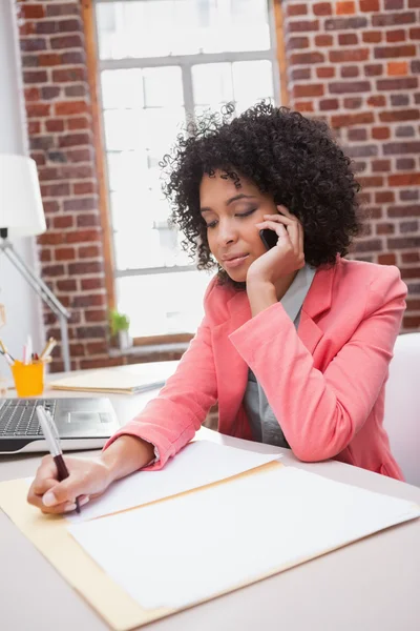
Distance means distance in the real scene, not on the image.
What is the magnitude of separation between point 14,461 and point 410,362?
30.4 inches

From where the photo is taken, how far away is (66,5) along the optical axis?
9.40 ft

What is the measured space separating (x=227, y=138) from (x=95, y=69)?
226 centimetres

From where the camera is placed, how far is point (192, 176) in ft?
4.08

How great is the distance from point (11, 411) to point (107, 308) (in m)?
1.90

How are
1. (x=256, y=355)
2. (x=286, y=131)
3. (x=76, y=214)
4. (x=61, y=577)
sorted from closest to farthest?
(x=61, y=577) → (x=256, y=355) → (x=286, y=131) → (x=76, y=214)

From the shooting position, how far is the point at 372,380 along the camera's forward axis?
908mm

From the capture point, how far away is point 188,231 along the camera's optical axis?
4.52 feet

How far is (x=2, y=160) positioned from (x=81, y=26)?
1.50 meters

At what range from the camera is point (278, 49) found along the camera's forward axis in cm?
312

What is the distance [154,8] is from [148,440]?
2940mm

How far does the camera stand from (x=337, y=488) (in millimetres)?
697

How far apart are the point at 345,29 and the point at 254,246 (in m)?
2.32

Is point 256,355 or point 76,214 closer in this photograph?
point 256,355

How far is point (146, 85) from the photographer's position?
3.15 meters

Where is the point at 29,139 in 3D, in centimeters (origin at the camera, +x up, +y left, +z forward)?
(87, 89, 287)

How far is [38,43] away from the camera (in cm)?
286

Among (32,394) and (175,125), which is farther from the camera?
(175,125)

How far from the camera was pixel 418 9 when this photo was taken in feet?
9.61

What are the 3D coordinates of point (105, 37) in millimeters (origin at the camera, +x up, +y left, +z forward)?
(1492, 561, 3107)

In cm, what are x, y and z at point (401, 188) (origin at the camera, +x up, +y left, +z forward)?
(66, -100, 301)

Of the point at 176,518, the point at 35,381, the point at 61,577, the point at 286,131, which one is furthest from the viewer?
the point at 35,381

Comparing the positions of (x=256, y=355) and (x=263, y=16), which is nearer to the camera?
(x=256, y=355)
